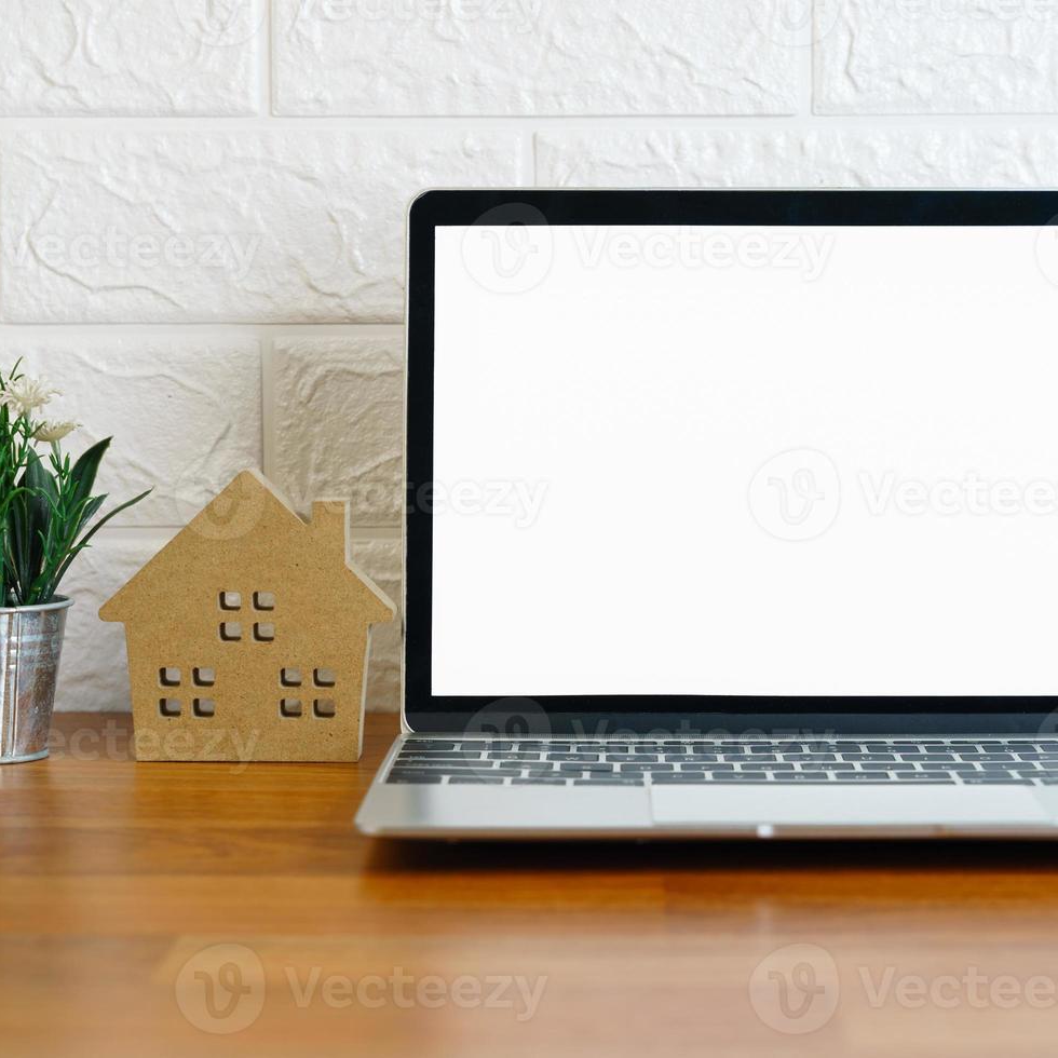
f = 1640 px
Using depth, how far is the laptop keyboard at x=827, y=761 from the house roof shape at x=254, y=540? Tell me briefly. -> 20.1 centimeters
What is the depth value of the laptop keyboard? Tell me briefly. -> I'd say 50.8 centimeters.
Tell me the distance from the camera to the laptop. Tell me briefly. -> Looks like 55.1 centimeters.
